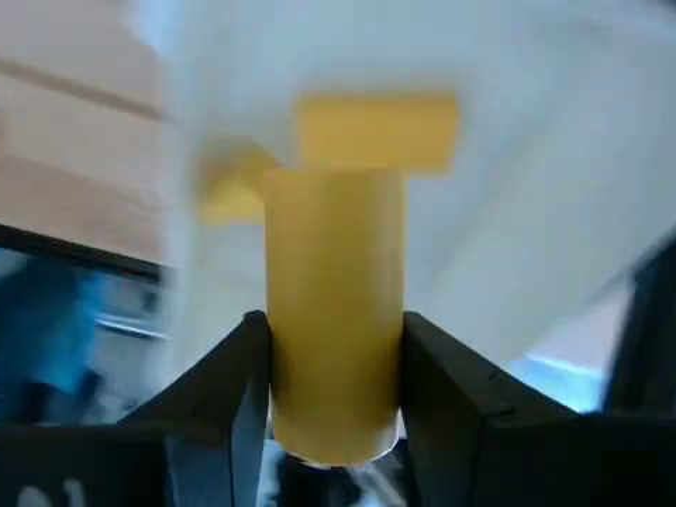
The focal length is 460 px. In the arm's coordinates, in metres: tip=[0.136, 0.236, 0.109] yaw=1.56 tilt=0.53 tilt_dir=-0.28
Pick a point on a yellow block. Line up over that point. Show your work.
Yellow block: at (334, 282)
Where the gripper would land: (322, 335)
Gap right in the image ~ 0.001 m
Gap up in the image ~ 0.025 m
Image right, in the arm's axes = (cos(yaw), sin(yaw)) = (cos(1.56), sin(1.56)) = (0.011, 1.000)
Image up, in the arm's axes = (-sin(yaw), cos(yaw)) = (-1.000, 0.011)
Move = gap right * image right + gap up * image up = 0.001 * (0.011, 1.000) + 0.025 * (-1.000, 0.011) = (-0.025, 0.001) m
New position = tip + move = (0.136, 0.236) + (-0.025, 0.001) = (0.111, 0.237) m
Distance to move = sqrt((-0.025)**2 + 0.001**2) = 0.025 m
Already lined up (within 0.02 m)? 0.025 >= 0.02, so no
